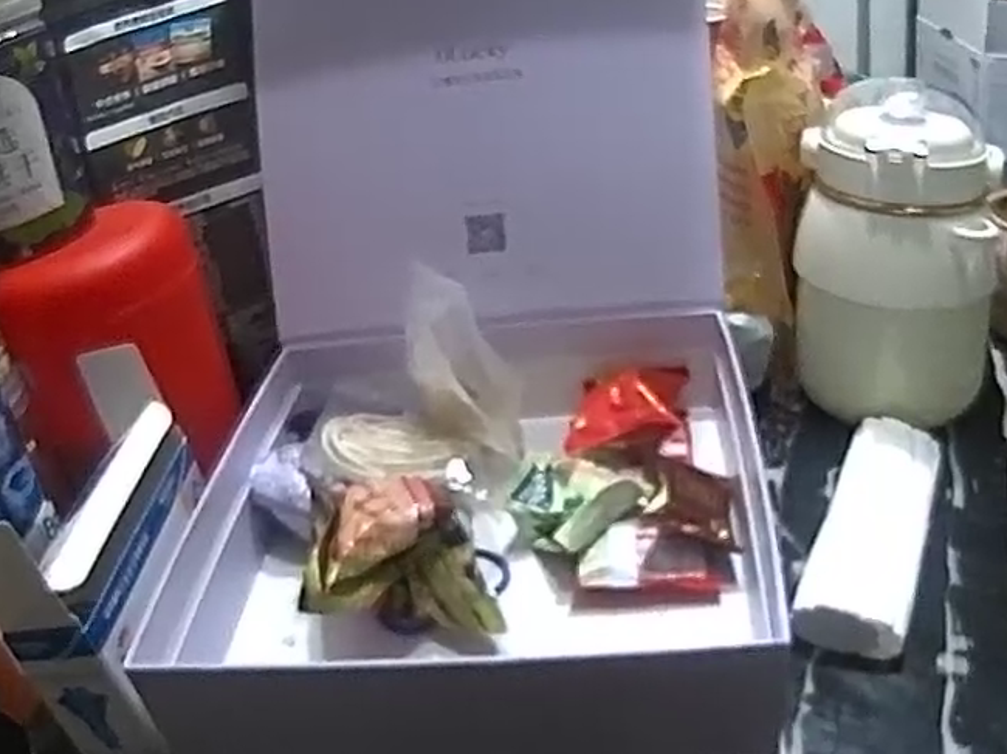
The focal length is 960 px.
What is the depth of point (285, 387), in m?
0.45
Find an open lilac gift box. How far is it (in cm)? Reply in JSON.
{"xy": [474, 700], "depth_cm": 29.2}
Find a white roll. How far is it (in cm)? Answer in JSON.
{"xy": [869, 538], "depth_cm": 36.9}
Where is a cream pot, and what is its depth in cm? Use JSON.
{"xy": [893, 267], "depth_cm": 39.3}
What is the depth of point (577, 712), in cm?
29.5
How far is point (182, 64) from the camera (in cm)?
40.1
